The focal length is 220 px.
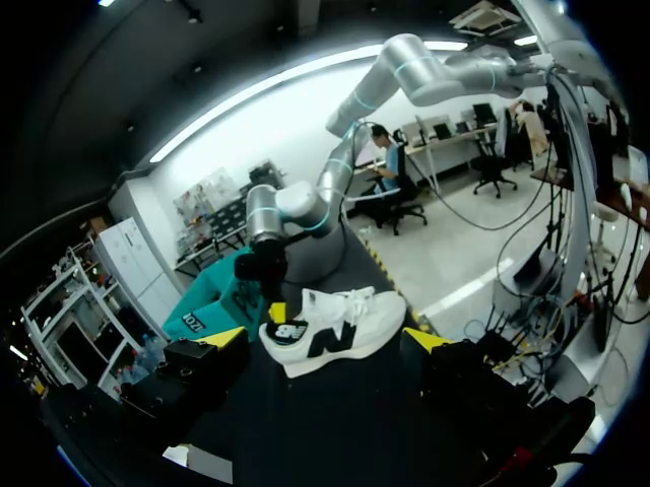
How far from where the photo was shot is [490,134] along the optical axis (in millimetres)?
2525

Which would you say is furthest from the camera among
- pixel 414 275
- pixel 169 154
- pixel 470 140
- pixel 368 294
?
pixel 470 140

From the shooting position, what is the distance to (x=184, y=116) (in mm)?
2255

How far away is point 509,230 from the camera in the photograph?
146.0cm

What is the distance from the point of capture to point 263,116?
272.9cm

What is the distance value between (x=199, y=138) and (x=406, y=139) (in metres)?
3.12

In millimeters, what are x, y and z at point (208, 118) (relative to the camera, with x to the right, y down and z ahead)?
(-1704, -1911, 2354)

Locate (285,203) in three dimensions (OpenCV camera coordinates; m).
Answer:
(-0.102, -0.117, 0.535)

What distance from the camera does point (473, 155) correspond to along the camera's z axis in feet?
10.57

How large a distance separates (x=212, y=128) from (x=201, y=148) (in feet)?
1.26

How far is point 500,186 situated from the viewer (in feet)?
7.16

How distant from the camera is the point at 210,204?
3113 mm

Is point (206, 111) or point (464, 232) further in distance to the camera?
point (206, 111)

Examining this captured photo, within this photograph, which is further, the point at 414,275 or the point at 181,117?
the point at 181,117

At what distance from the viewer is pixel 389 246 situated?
222.1 cm

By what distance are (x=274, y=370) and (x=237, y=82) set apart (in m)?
3.39

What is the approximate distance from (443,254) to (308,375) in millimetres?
1718

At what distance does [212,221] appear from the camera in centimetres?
288.2

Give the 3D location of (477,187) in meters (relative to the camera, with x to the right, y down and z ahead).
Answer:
(2.068, -0.843, 2.293)

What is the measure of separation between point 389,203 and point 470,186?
1.54 m

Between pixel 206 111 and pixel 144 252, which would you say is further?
pixel 144 252

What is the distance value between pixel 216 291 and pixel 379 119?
10.905ft

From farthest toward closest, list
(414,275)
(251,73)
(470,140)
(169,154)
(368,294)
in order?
1. (470,140)
2. (169,154)
3. (251,73)
4. (414,275)
5. (368,294)
